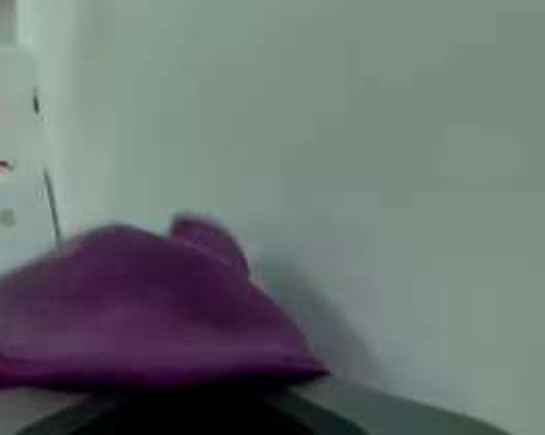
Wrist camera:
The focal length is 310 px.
### The surface at column 100, row 205 closer than 29 cm to the lens? True or false?
False.

### The surface at column 442, row 337 closer than 7 cm to the lens? True or false?
False.

### The surface at column 395, row 302 closer than 9 cm to the lens? True or false?
False.

### The surface at column 477, row 147 closer than 20 cm to the lens? True or false?
True.

### The surface at column 432, row 190 closer than 16 cm to the lens? True or false?
True.

